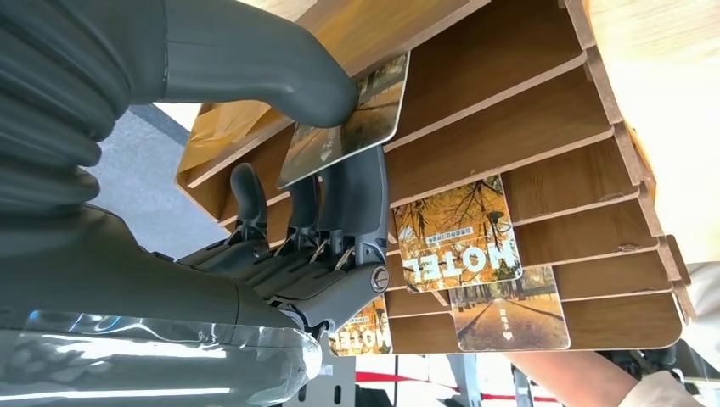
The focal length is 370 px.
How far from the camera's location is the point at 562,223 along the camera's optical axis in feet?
0.546

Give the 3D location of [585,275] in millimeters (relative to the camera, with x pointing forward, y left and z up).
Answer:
(175, -110, -33)

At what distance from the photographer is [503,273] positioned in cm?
15.1

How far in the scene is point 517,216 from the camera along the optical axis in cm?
15.3

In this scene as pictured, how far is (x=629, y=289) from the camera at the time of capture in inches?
6.39

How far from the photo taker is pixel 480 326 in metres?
0.199

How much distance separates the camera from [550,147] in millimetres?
129

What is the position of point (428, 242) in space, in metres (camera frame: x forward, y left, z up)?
(0.174, -0.033, -0.016)

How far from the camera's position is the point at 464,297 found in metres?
0.201

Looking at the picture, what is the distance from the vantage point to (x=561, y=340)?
0.174 meters

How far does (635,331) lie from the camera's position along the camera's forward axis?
176 millimetres
